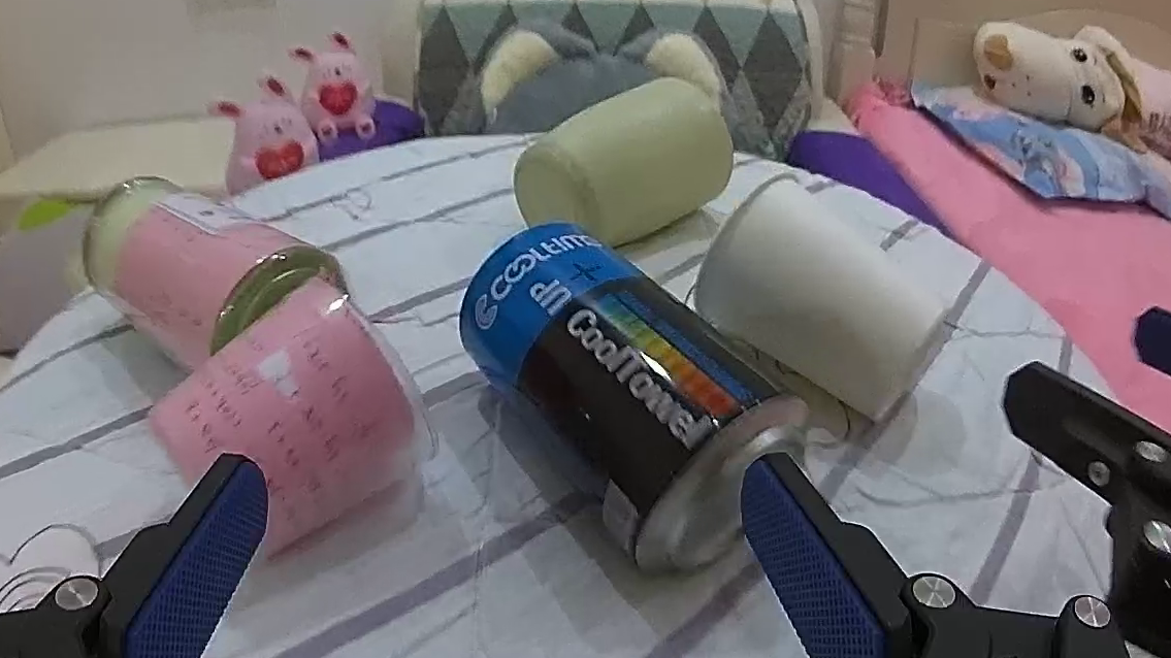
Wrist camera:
Operator: Does the pink cup at 310,398 come before or after the image centre in a right-to-left scan?
A) after B) before
Robot: A
Operator: Starting at the green padded roll and applying the offset to the pink cup at 310,398 twice, on which side of the pink cup at 310,398 do you land, left or right?
A) left B) right
Robot: A
Operator: Does `assert z(the pink cup at 310,398) <= z(the green padded roll)` pass, with z the distance along the camera's optical axis?
A) no B) yes
Robot: B
Operator: To centre the cushion at 1032,161 by trimming the frame, which side should I trim, right or left?
A) right B) left
Robot: B
